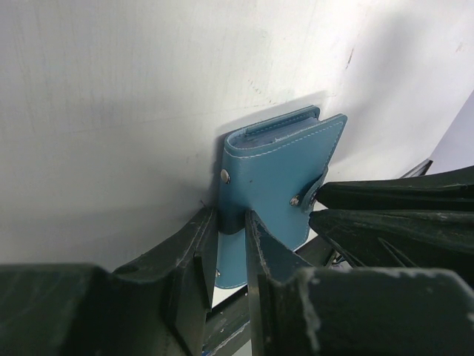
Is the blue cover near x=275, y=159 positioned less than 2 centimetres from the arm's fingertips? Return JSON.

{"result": false}

